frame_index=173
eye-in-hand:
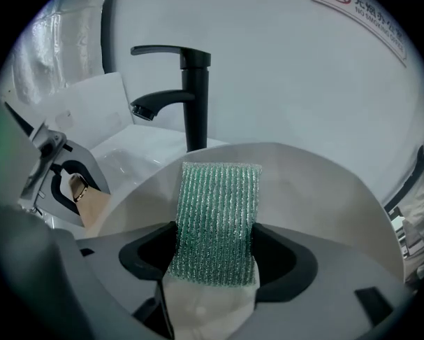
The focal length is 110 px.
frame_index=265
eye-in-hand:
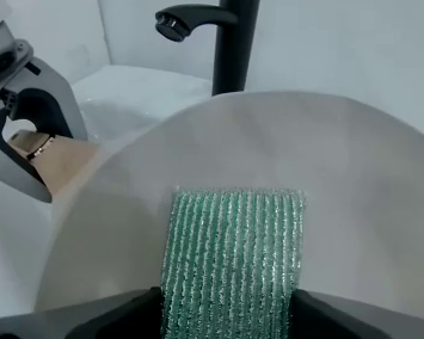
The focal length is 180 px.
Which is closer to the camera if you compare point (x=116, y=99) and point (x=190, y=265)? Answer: Point (x=190, y=265).
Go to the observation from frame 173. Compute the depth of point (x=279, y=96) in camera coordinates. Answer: Around 160 mm.
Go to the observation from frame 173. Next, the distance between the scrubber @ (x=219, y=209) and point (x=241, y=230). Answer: Around 26 mm.
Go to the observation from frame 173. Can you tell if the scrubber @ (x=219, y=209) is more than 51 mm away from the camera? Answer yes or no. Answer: Yes.
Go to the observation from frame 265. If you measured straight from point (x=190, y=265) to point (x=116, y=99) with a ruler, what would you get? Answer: Around 299 mm.
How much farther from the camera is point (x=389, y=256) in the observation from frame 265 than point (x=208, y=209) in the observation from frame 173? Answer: 26 mm.
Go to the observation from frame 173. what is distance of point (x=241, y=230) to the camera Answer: Around 82 mm.
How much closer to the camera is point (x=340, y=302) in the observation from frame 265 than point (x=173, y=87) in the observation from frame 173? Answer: 174 mm.
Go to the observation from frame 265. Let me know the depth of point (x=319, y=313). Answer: Around 48 mm.
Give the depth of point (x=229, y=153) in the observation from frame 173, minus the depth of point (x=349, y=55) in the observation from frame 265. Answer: -63 mm.
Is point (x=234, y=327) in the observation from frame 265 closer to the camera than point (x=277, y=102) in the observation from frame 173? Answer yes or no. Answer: Yes.
